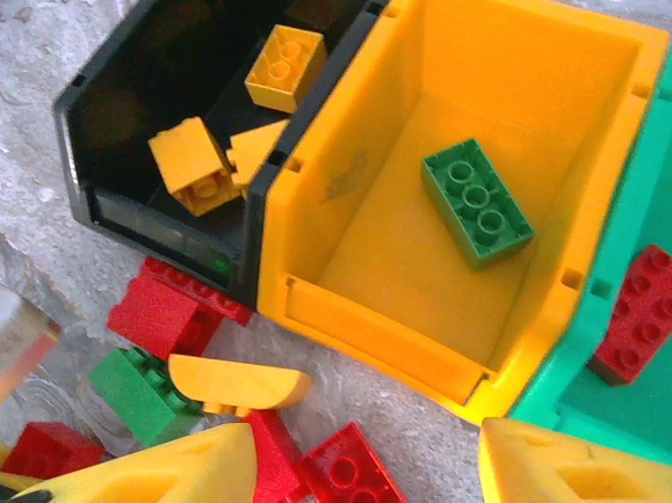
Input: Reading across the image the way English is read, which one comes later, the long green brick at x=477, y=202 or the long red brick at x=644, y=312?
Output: the long red brick
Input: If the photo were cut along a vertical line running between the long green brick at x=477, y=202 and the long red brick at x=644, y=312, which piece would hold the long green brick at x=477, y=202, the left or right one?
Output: left
